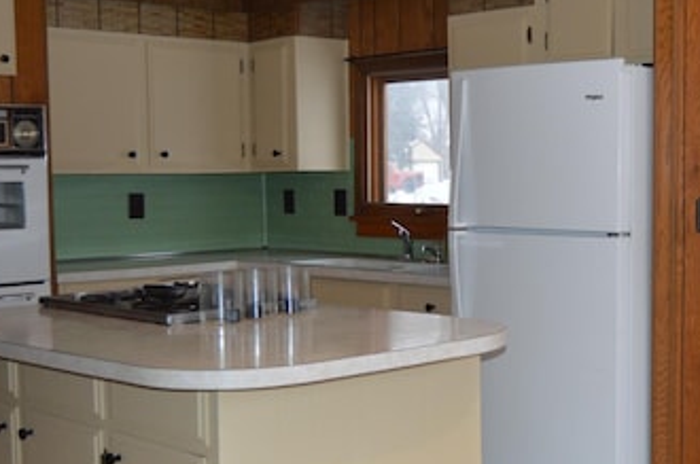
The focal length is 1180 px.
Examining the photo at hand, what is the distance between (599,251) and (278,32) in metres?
2.62

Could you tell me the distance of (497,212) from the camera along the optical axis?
4.10 metres

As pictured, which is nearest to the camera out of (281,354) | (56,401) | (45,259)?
(281,354)

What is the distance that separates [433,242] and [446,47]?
900 mm

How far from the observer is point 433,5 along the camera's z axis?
543cm

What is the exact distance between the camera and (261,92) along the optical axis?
237 inches

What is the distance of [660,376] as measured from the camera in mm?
3776

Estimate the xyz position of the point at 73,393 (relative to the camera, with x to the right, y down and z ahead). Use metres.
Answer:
(-0.70, 0.41, 3.10)

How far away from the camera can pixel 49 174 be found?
500 centimetres

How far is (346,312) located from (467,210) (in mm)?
911

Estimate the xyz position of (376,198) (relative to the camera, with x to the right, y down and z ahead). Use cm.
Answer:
(13, -17, 590)

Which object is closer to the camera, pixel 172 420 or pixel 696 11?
pixel 172 420

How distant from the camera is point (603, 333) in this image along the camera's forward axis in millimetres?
3796

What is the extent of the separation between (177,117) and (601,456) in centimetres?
288

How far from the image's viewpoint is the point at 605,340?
379 cm

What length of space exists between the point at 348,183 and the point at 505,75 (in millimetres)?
2073

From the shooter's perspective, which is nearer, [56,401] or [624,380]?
[56,401]

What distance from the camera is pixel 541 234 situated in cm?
396

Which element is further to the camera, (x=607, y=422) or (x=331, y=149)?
(x=331, y=149)

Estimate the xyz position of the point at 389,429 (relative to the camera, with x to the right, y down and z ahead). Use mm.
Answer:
(98, 492, 2949)

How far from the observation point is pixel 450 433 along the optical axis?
3091 millimetres

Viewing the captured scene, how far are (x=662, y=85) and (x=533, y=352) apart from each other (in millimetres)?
996

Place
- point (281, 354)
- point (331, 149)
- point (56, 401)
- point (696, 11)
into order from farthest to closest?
point (331, 149) > point (696, 11) > point (56, 401) > point (281, 354)
